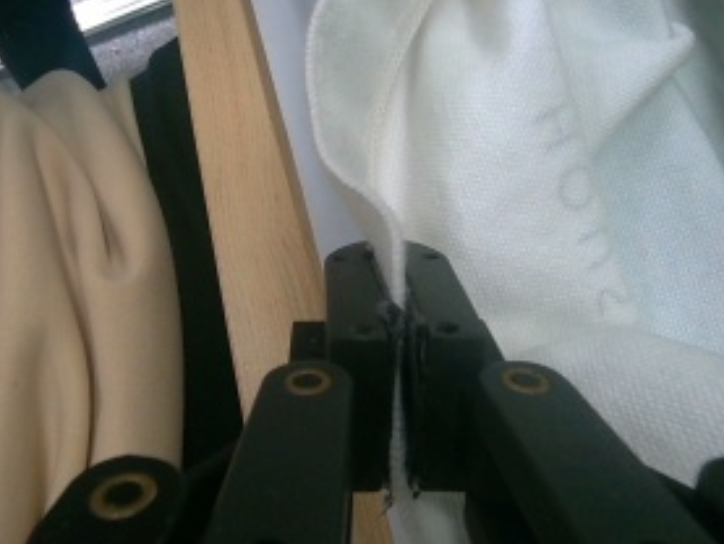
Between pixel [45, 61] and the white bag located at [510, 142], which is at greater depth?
Pixel [45, 61] is further away.
